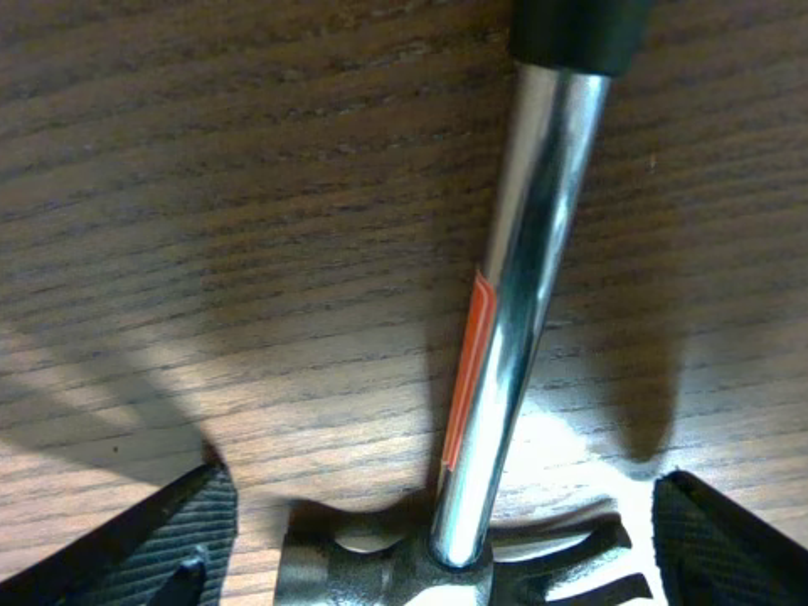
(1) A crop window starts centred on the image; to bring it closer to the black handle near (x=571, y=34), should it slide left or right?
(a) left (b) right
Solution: b
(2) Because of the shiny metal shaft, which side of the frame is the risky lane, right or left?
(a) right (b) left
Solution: a
